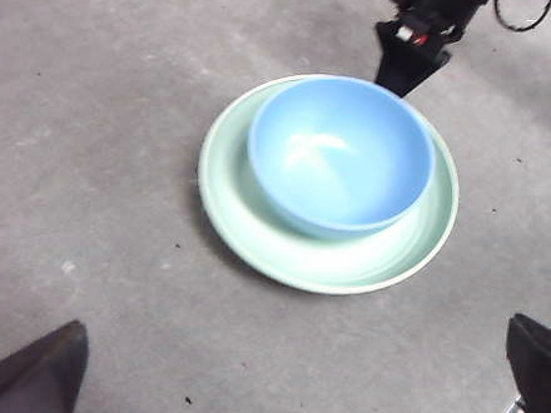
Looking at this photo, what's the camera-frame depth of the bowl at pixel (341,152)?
Close to 52.5 cm.
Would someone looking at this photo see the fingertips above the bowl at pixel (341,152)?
No.
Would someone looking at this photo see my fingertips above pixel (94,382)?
Yes.
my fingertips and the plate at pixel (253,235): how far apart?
31.9 cm, roughly.
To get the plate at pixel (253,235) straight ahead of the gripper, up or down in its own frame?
Move the gripper down.
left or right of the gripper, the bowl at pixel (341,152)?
For the bowl at pixel (341,152), it's right.
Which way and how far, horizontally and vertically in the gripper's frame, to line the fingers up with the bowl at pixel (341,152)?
It's 3.7 cm right and 7.3 cm down in the gripper's frame.
